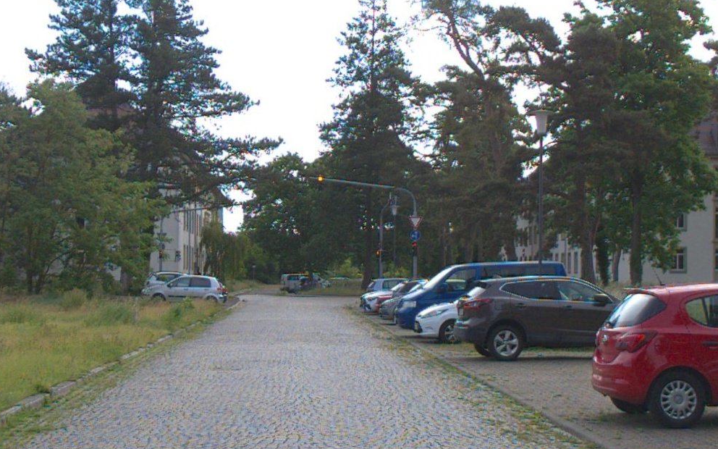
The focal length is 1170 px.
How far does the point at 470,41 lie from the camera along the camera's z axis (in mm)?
72862

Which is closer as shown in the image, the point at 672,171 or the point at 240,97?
the point at 672,171

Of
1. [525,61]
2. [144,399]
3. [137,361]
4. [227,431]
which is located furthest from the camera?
[525,61]

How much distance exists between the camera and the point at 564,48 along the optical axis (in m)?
55.8

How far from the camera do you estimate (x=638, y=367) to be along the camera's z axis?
12740mm

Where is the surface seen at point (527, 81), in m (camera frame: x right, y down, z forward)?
(7.83, -6.38, 55.56)

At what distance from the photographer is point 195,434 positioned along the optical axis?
452 inches

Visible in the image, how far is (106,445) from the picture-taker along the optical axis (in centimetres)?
1116

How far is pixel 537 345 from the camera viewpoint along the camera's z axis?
23.2m

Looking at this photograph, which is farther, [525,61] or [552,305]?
[525,61]

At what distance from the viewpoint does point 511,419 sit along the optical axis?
44.9 feet

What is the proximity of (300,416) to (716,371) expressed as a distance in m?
4.43

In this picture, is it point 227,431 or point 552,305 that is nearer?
point 227,431

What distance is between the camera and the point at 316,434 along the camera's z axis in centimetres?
1140

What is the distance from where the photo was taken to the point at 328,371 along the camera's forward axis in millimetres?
19554

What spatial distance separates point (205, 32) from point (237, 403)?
218 feet

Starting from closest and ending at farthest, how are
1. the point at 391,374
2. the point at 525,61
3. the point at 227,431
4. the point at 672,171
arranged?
the point at 227,431
the point at 391,374
the point at 525,61
the point at 672,171

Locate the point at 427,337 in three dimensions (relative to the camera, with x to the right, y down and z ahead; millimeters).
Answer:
(1718, 2729, 29563)

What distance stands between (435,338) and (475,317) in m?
6.39

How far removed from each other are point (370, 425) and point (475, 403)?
3262mm

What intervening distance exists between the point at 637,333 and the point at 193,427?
16.1 ft

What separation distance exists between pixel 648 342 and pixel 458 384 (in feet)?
19.7

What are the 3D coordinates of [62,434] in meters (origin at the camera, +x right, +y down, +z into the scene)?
(-3.14, 2.12, 12.15)
